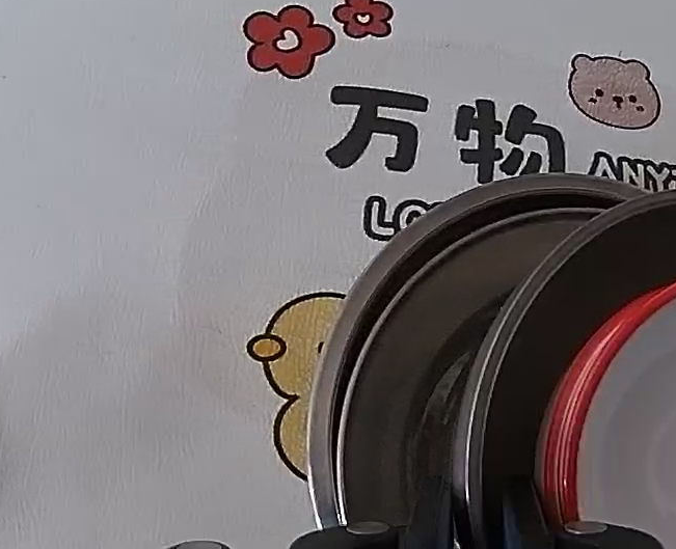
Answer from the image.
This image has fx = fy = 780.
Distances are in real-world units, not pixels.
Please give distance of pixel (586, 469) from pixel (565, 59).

18.6 cm

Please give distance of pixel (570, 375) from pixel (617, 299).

2.1 cm

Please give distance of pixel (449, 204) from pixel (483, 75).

8.6 cm

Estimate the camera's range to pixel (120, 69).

25.8 cm

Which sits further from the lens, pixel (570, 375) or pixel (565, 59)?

Pixel (565, 59)

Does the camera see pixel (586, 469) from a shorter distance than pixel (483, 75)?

Yes

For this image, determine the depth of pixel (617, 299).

14.6 cm

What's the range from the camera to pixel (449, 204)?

20.9 cm

